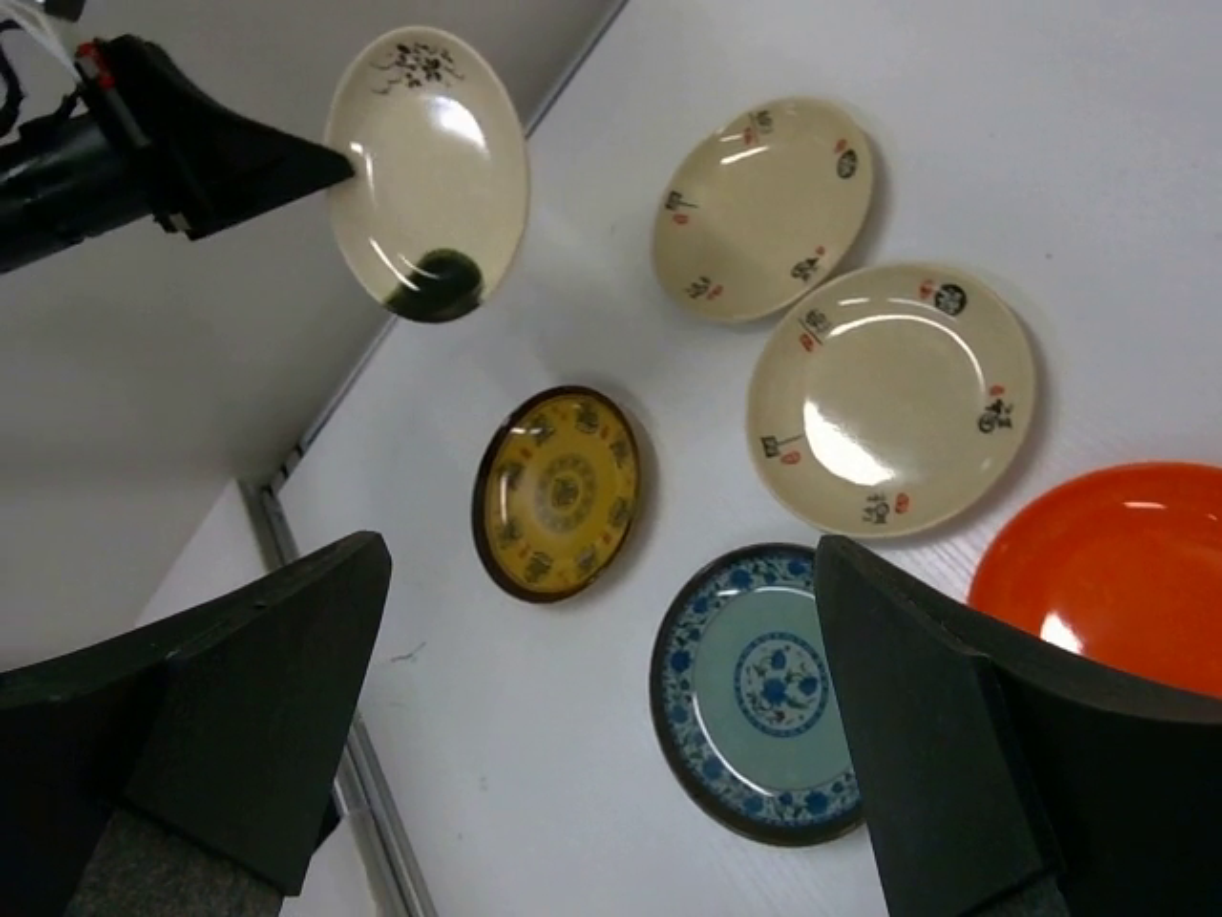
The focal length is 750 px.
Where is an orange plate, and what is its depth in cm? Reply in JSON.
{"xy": [1104, 568], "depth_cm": 32.7}
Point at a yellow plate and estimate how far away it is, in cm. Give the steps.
Location: (558, 486)
Endpoints: (521, 599), (591, 390)
Span in the image = √((591 - 521)² + (599 - 390)²) = 220 px
True span ≈ 15.0 cm
Distance = focal length · true span / span in the image = 750 · 15.0 / 220 = 51.1 cm
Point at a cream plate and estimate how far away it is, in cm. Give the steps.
Location: (760, 211)
Endpoints: (675, 299), (852, 122)
Span in the image = √((852 - 675)² + (299 - 122)²) = 250 px
True span ≈ 15.2 cm
Distance = focal length · true span / span in the image = 750 · 15.2 / 250 = 45.6 cm
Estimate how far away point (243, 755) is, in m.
0.10
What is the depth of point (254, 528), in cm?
74.5
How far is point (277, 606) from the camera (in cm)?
10.3
